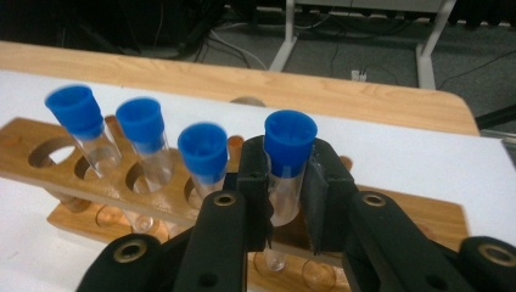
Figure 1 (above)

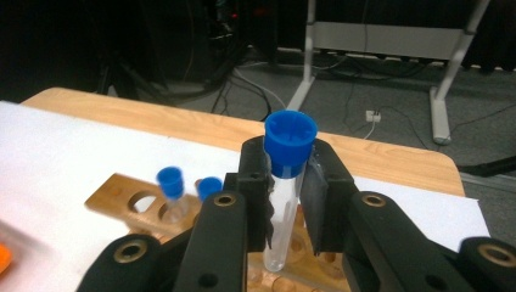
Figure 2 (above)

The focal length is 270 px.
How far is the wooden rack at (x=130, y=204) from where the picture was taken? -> 210 mm
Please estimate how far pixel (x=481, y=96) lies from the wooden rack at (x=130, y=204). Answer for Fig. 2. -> 1969 mm
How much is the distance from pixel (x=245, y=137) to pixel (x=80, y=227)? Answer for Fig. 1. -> 149 mm
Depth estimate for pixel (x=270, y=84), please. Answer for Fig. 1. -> 346 mm
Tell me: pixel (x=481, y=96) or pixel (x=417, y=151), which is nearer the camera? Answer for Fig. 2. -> pixel (x=417, y=151)
